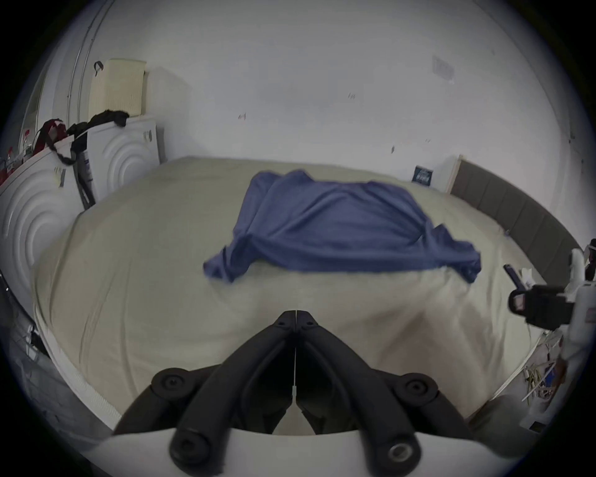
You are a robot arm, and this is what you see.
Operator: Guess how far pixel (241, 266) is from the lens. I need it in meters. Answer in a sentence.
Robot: Relative to the camera, pixel (241, 266) sits at a depth of 0.240 m.
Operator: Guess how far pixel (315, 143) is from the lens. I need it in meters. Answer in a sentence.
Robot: Relative to the camera, pixel (315, 143) sits at a depth of 0.976 m.
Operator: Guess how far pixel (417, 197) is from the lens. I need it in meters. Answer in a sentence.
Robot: Relative to the camera, pixel (417, 197) sits at a depth of 0.686 m.
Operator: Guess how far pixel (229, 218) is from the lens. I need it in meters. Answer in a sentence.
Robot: Relative to the camera, pixel (229, 218) sits at a depth of 0.360 m.
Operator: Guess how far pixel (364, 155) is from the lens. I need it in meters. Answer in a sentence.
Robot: Relative to the camera, pixel (364, 155) sits at a depth of 1.008 m.
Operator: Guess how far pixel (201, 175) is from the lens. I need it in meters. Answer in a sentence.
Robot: Relative to the camera, pixel (201, 175) sits at a depth of 0.601 m.
